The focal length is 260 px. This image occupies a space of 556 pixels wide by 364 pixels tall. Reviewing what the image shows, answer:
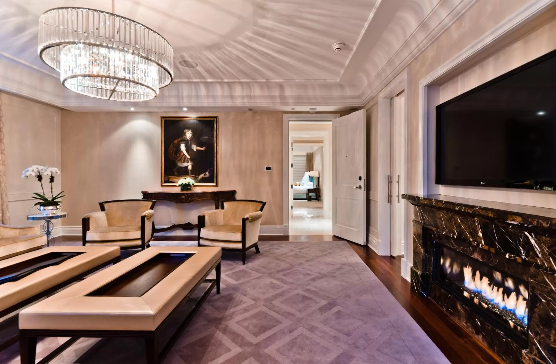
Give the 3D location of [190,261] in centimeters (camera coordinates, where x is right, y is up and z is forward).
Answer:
(-73, -67, 222)

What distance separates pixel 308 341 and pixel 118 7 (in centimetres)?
348

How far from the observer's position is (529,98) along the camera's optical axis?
158 centimetres

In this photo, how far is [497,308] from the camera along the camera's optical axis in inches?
68.1

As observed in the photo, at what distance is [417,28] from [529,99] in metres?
1.41

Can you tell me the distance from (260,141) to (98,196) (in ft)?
11.4

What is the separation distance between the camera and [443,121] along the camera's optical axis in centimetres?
249

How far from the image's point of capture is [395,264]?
3.59 m

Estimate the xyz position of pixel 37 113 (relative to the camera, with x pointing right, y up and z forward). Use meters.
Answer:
(-4.30, 1.22, 4.70)

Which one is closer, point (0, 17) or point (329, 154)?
point (0, 17)

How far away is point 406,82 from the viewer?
9.94ft

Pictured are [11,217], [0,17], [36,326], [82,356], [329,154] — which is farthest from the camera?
[329,154]

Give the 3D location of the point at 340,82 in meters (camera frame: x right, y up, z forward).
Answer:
(1.09, 1.73, 4.59)

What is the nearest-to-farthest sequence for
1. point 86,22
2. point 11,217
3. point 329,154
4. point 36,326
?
point 36,326, point 86,22, point 11,217, point 329,154

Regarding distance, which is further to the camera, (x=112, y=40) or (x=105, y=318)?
(x=112, y=40)

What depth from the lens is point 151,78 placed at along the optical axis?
9.01ft

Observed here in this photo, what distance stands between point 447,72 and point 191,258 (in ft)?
9.14

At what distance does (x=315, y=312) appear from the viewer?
7.32 ft

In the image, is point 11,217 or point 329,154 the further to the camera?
point 329,154

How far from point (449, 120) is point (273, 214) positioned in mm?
3616

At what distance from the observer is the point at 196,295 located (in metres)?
2.55

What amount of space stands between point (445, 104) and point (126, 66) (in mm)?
3009

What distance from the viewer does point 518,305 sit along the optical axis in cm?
158
